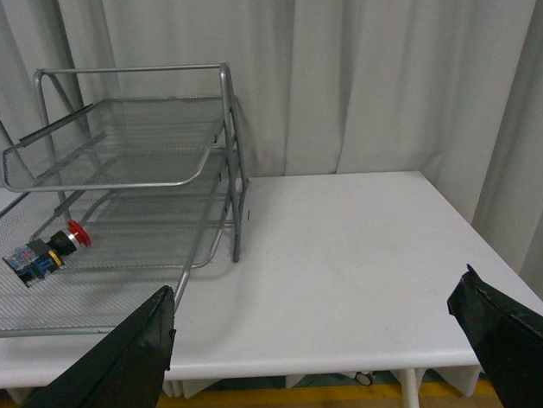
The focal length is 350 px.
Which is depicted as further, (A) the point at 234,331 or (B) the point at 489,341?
(A) the point at 234,331

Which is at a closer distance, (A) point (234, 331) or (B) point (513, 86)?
(A) point (234, 331)

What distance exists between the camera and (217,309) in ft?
1.473

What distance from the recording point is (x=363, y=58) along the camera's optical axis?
642 mm

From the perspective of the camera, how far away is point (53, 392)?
63 mm

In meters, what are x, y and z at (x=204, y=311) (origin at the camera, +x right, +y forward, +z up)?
(-0.088, 0.445, -0.140)

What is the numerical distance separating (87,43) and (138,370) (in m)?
0.683

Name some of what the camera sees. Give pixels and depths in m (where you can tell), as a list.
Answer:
- rack (135, 163)
- button (43, 252): 0.377 m

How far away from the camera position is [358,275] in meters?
0.500

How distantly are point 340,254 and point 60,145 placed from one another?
0.475 metres

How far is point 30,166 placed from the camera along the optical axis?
46.1 cm

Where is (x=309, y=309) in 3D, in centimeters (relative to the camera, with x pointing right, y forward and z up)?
(4.9, 44.4, -13.8)

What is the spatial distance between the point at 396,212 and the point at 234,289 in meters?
0.344

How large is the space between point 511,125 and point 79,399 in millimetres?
840

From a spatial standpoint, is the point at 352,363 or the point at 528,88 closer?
the point at 352,363

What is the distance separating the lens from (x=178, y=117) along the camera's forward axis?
663 mm

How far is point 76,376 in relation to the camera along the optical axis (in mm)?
66

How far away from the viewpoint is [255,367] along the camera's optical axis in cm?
37.4
